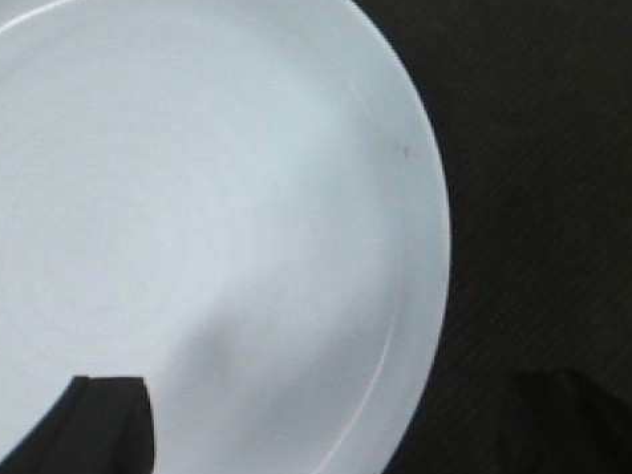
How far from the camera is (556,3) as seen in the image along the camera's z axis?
0.19 m

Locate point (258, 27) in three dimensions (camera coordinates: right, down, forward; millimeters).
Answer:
(-16, -58, 184)

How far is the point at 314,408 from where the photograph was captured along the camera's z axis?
0.548 feet

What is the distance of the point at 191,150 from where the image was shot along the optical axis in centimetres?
18.6

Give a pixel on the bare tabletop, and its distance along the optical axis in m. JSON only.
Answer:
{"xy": [586, 141], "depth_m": 0.178}

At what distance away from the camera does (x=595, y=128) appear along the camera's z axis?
178 millimetres

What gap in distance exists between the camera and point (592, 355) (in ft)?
0.54

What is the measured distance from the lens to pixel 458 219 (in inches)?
6.93

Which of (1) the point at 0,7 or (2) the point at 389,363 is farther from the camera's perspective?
(1) the point at 0,7

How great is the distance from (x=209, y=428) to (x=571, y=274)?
0.10m

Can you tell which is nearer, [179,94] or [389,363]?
[389,363]

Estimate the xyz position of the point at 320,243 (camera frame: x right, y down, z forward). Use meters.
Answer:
(0.001, 0.002, 0.177)

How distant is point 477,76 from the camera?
18.5 cm

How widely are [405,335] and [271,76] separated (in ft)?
0.26

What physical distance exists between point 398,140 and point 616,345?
7.4cm

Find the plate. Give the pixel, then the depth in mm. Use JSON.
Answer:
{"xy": [162, 181], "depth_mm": 185}

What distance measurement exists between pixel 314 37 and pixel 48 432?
12.2cm

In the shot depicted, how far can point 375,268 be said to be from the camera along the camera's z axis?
17.2cm

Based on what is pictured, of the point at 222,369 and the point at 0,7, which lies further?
the point at 0,7
